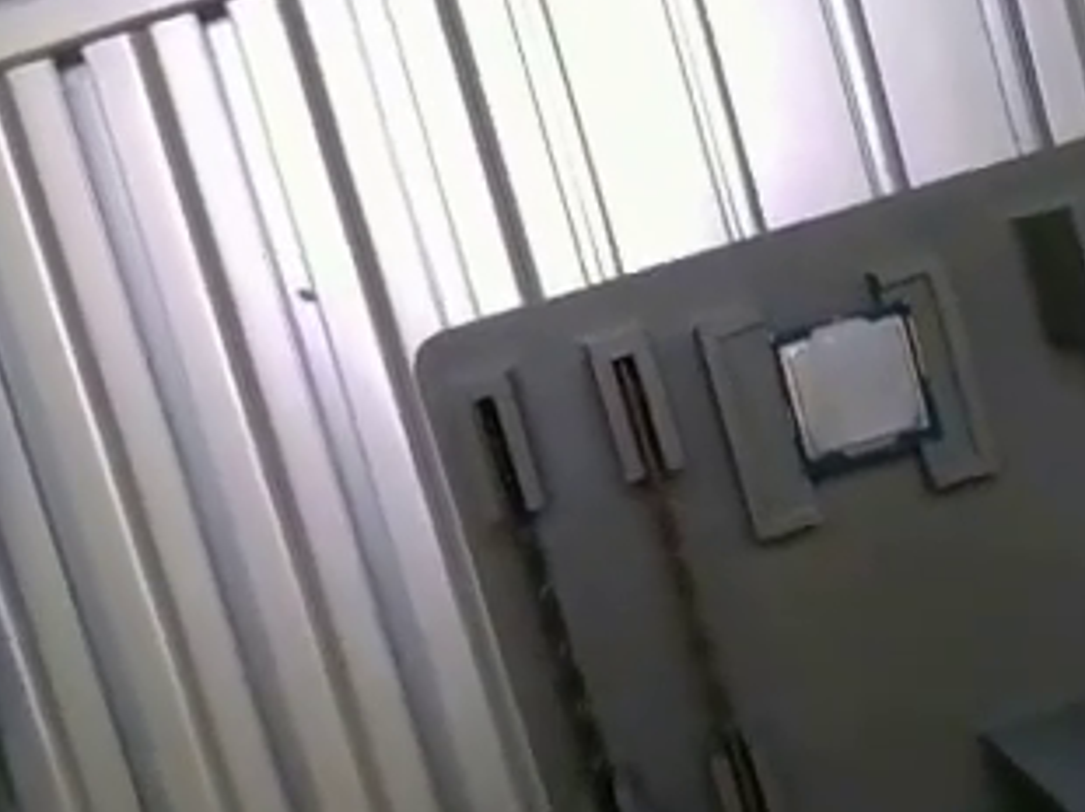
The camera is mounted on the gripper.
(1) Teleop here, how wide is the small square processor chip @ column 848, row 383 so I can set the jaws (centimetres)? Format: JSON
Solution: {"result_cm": 3.4}
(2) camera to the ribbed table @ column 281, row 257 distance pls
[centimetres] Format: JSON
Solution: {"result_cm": 36.7}
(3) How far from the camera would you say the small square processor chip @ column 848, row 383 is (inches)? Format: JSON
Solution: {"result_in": 13.7}
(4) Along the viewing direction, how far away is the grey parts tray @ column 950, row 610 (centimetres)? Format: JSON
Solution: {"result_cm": 36.5}
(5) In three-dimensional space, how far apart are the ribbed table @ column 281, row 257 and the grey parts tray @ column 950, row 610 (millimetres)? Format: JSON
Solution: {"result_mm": 200}
